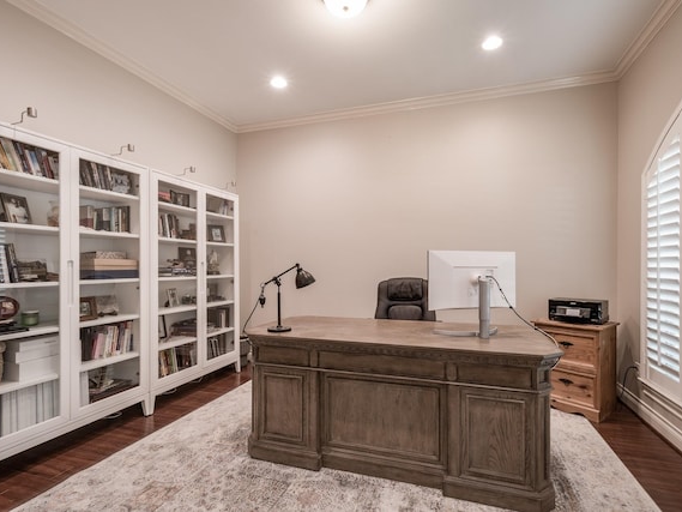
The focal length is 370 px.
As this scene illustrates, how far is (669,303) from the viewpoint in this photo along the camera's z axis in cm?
240

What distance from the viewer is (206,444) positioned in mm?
2502

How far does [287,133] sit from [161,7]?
203 centimetres

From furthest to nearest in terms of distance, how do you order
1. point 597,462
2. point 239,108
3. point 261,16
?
point 239,108 > point 261,16 > point 597,462

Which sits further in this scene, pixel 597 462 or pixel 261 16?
pixel 261 16

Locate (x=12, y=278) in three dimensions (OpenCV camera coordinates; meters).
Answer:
(-1.98, 0.14, 2.29)

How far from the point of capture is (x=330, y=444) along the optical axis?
2.16 m

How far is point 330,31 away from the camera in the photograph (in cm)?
278

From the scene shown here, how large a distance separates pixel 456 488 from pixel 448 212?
264 cm

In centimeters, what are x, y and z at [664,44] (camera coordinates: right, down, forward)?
(228, -149, 251)

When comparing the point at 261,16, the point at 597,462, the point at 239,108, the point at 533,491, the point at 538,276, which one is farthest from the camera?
the point at 239,108

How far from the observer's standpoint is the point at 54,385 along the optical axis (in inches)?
96.5

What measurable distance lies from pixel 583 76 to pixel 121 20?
3.89 meters

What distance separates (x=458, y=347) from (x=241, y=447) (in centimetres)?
159

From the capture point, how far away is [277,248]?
4.55m

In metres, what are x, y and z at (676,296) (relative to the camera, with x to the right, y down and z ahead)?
(2.19, 0.27, 2.32)

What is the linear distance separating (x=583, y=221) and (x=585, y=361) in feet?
4.40

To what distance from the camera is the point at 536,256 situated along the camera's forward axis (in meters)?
3.54

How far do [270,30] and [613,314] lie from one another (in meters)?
3.83

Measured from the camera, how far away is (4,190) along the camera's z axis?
2.32 m

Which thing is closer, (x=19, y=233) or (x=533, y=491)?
(x=533, y=491)

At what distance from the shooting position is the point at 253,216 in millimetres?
4667
